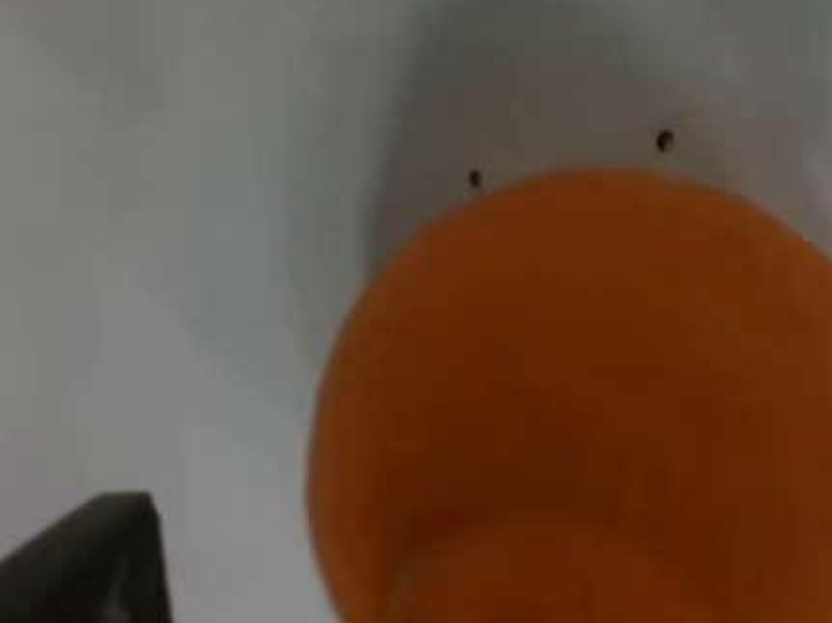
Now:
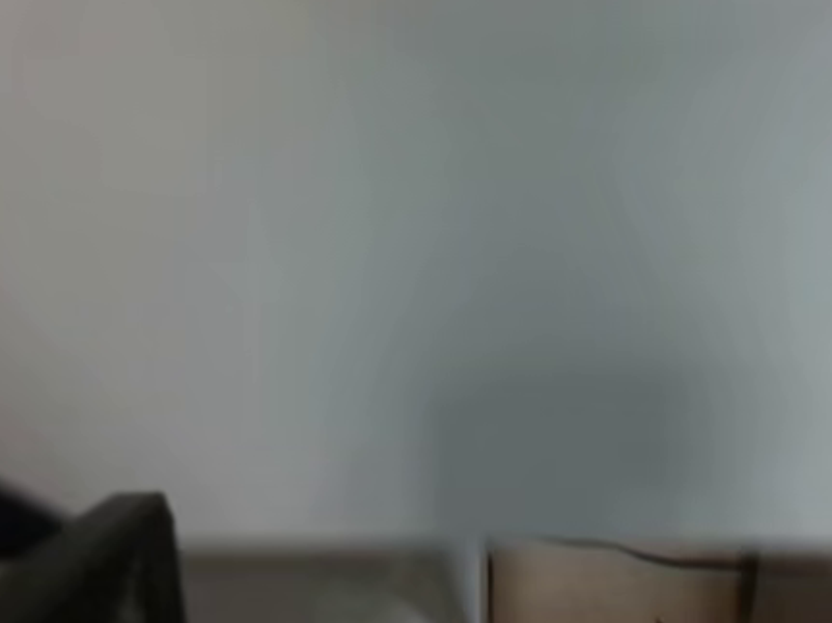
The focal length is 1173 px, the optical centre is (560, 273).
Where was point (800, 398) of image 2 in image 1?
out of view
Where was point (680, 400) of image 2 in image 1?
out of view
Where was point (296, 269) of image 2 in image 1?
out of view
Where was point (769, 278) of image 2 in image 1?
out of view
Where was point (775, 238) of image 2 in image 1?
out of view
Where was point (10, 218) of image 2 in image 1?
out of view
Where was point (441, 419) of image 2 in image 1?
out of view
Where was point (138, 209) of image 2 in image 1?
out of view
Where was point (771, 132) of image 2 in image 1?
out of view
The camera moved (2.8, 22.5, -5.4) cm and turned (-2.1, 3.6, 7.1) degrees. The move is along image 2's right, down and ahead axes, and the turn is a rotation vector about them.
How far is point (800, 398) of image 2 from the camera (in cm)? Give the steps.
In image 1: out of view, so can't triangulate
Estimated depth ≈ 30.2 cm
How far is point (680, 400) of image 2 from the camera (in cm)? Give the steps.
In image 1: out of view, so can't triangulate
Estimated depth ≈ 30.1 cm
